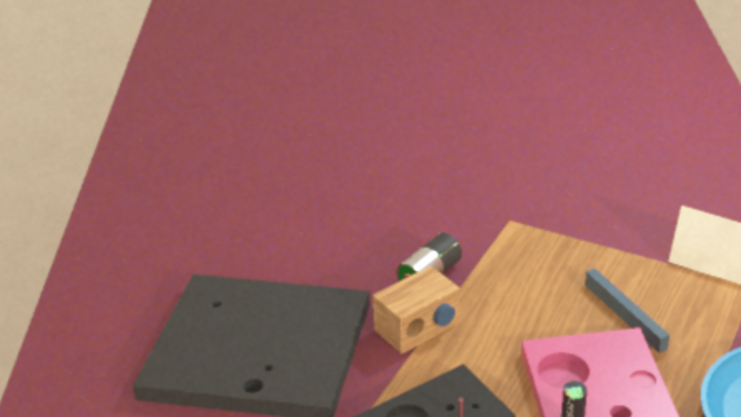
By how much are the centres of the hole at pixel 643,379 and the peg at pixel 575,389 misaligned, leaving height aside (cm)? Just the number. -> 8.2
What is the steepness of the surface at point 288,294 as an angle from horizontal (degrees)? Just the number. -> 0
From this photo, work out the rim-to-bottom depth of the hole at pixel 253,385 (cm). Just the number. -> 1.2
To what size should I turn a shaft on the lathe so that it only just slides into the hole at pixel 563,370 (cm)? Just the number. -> 4.5
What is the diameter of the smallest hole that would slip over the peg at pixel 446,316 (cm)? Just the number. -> 2.1
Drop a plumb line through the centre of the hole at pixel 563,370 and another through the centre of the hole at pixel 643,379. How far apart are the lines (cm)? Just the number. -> 6.7
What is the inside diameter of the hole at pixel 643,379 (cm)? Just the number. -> 2.3
